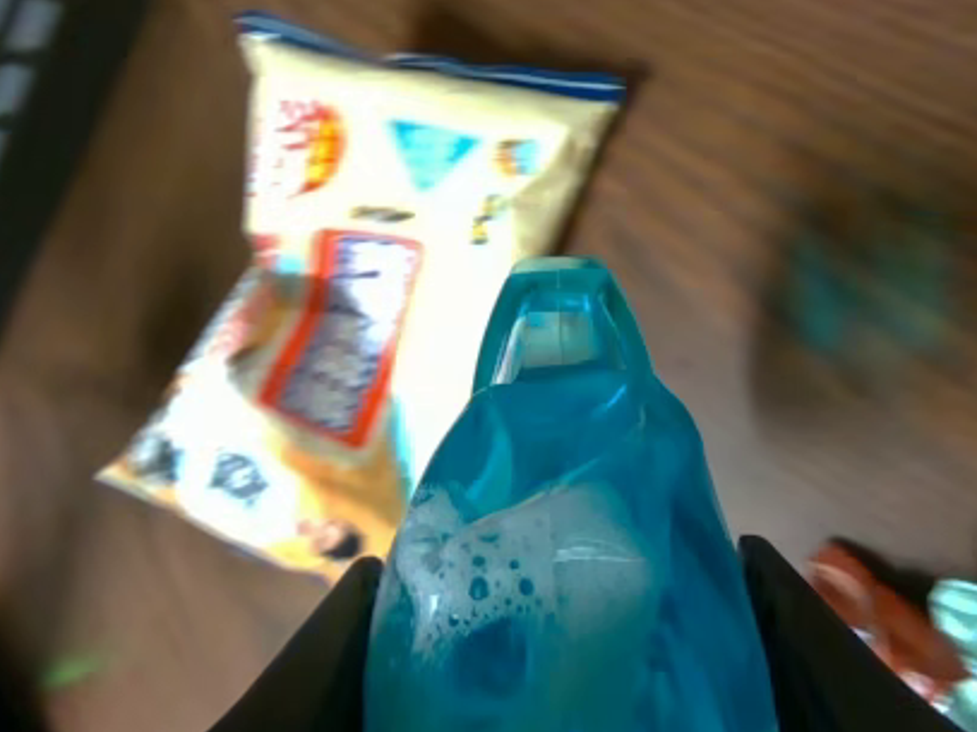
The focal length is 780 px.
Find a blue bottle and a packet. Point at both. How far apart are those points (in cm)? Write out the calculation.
Blue bottle: at (567, 649), depth ≈ 6.9 cm
Packet: at (418, 159), depth ≈ 26.6 cm
Gap across the image ≈ 9.8 cm
Depth gap = 26.6 - 6.9 = 19.7 cm
Straight-line distance = sqrt(gap across the image^2 + depth gap^2) = sqrt(9.8^2 + 19.7^2) = 22.0 cm
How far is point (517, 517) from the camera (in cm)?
7.7
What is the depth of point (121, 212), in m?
0.41
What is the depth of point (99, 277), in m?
0.42
